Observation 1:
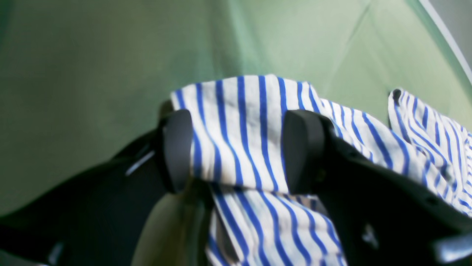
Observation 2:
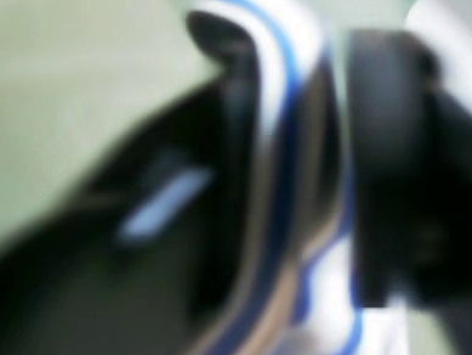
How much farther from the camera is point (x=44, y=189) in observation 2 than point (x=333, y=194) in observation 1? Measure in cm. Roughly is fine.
27 centimetres.
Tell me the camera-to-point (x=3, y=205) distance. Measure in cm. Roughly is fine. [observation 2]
34 centimetres.
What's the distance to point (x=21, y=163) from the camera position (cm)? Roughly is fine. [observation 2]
35 centimetres.
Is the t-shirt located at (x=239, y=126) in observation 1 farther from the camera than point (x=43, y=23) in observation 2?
No.
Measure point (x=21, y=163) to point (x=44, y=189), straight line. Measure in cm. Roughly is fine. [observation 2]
2 centimetres.
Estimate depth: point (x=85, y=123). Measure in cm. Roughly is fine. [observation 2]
38 centimetres.
